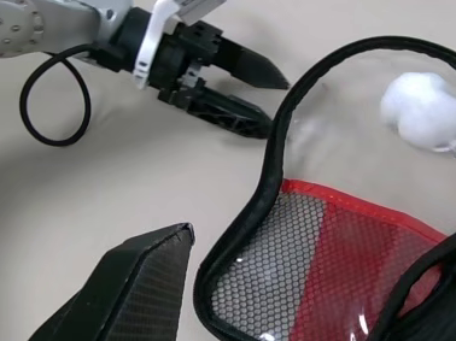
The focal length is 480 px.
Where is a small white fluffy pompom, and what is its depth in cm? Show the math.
Pixel: (431, 118)
Edges: (409, 141), (442, 78)
Apparent size = √((442 − 409)² + (141 − 78)²) = 71 px
Actual size ≈ 5.8 cm
Depth = focal length × actual size / apparent size = 480 × 5.8 / 71 = 39.2 cm
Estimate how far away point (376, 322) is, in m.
0.26
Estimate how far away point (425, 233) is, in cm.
30.6
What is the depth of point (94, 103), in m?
0.40
